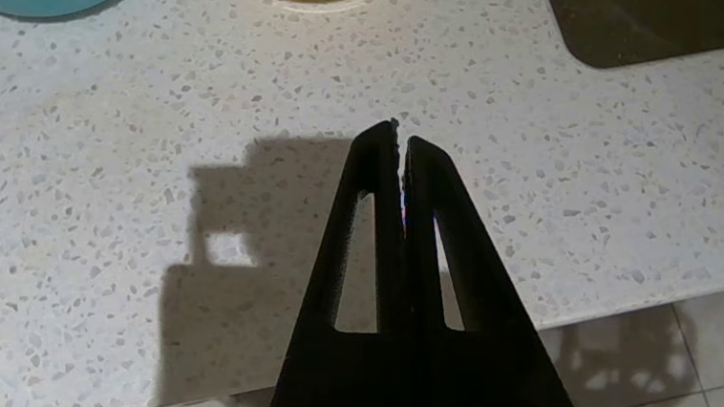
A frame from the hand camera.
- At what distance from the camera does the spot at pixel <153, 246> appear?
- Approx. 24.1cm
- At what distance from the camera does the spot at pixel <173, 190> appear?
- Approx. 24.8cm
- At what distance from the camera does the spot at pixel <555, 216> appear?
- Approx. 25.4cm
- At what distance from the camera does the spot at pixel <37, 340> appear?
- Approx. 22.9cm
